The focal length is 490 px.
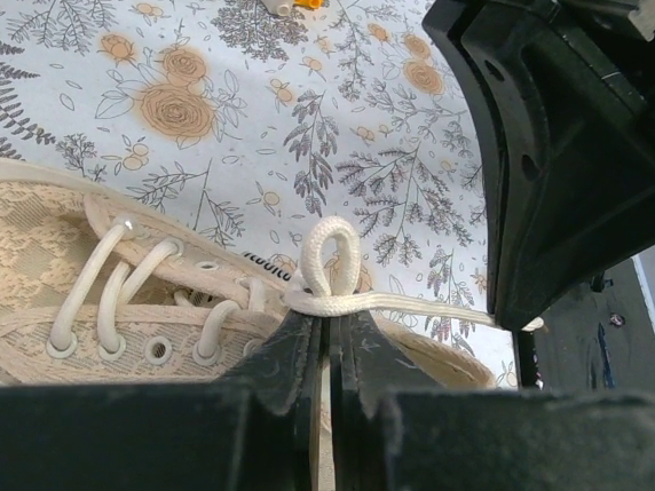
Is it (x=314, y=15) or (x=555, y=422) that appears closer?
(x=555, y=422)

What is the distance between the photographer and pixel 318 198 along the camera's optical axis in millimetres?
303

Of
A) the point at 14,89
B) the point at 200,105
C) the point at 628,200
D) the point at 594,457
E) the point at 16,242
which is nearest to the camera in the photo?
the point at 594,457

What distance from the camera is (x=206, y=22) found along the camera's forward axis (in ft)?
1.125

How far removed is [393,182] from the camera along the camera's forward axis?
0.337 metres

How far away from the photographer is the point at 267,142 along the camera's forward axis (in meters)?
0.310

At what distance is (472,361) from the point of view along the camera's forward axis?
18.2cm

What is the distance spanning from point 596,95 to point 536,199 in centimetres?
3.6

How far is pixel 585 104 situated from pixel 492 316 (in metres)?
0.092

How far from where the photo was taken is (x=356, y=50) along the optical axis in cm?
39.7

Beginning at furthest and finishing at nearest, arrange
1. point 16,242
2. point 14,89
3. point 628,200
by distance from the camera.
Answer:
1. point 14,89
2. point 16,242
3. point 628,200

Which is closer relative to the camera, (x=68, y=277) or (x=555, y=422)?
(x=555, y=422)

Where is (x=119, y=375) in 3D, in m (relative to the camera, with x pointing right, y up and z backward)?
(-0.065, -0.041, -0.156)

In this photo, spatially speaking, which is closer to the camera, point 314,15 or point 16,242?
point 16,242

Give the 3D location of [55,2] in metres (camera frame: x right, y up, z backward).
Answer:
(-0.165, 0.147, -0.298)

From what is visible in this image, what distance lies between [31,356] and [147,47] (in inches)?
8.78

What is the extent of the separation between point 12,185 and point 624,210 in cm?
21.2

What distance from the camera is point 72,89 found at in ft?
0.893

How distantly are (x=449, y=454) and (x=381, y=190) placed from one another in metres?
0.304

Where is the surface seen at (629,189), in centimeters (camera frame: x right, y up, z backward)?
(9.5, 1.8, -15.0)

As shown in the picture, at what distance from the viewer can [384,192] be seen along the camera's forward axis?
32.8 cm

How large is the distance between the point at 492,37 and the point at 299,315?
0.081 meters

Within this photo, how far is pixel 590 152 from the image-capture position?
143 mm
